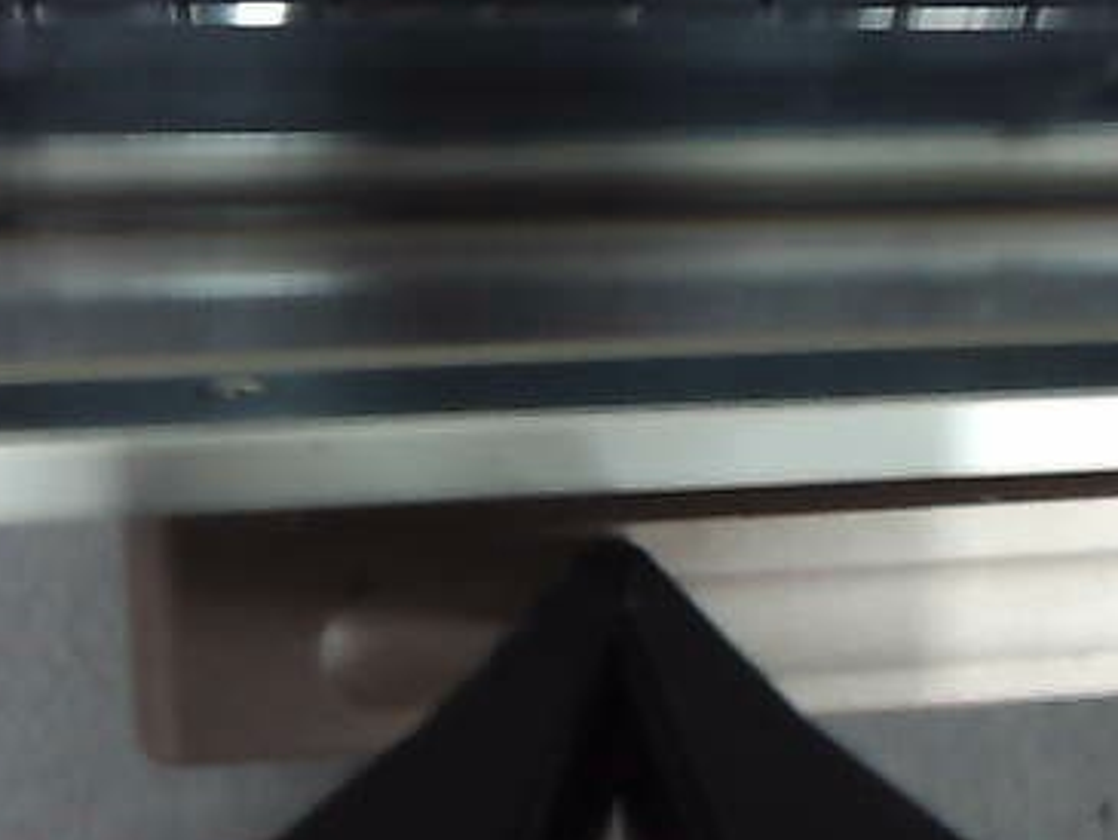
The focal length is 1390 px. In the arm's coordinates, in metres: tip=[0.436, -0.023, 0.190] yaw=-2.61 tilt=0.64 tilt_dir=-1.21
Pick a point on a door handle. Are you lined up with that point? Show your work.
Door handle: at (834, 605)
Spot straight below the gripper: (513, 677)
Offset right in the image ≈ 0.038 m
Offset up in the image ≈ 0.008 m
Image right, in the arm's axes = (cos(yaw), sin(yaw)) = (cos(-2.61), sin(-2.61)) = (-0.862, -0.507)
Image up, in the arm's axes = (-sin(yaw), cos(yaw)) = (0.507, -0.862)
Move = offset right × image right + offset up × image up = 0.038 × (-0.862, -0.507) + 0.008 × (0.507, -0.862) = (-0.029, -0.026) m
New position = tip + move = (0.436, -0.023) + (-0.029, -0.026) = (0.407, -0.049) m
Distance to move = √((-0.029)² + (-0.026)²) = 0.039 m
Lined up (within 0.02 m)? 0.039 ≥ 0.02, so no
